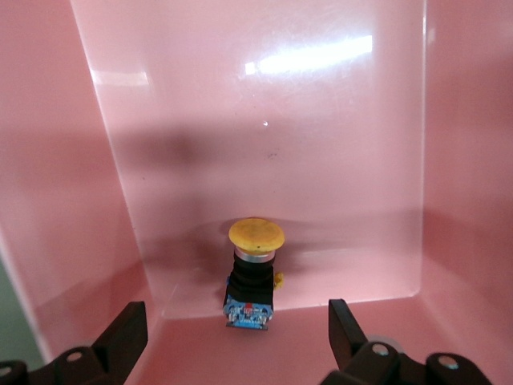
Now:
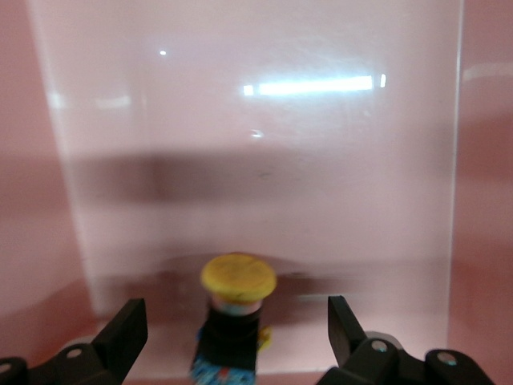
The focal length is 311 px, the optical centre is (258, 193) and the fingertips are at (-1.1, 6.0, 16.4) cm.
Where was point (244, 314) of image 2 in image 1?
[262, 262]
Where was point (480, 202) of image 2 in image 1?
[441, 158]
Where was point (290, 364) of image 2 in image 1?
[299, 301]
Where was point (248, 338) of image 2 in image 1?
[266, 280]
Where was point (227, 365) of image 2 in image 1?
[250, 301]
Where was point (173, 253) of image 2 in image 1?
[203, 220]
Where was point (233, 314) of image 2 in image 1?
[254, 262]
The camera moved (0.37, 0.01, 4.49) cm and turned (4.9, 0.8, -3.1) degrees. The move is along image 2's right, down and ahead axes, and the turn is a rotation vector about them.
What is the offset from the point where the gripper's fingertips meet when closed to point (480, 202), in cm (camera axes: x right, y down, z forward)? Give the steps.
Match in image 1: (441, 158)
Lens distortion: small
Without the rotation = (441, 158) rotated by (-4.9, -0.8, 3.1) degrees = (435, 195)
Parallax in x = 435 − 480 = -45 px
Pixels from centre = 435 − 258 = 177 px
Depth = (focal length × move right − pixels from centre × move ahead) / parallax = (311 × 0.37 − 177 × 4.49) / (-45) = (115.07 − 794.73) / (-45) = -679.66 / (-45) = 15.1 cm
Right of the camera = (x − centre x) × depth / focal length = (480 − 258) × 15.1 / 311 = 10.8 cm
Down from the camera = (y − centre y) × depth / focal length = (202 − 193) × 15.1 / 311 = 0.4 cm
From the fingertips = (right, down, depth) − fingertips = (10.8, 0.4, 15.1) − (-1.1, 6.0, 16.4) = (11.9, -5.6, -1.3) cm
If I closed now, would that point be between the fingertips? no
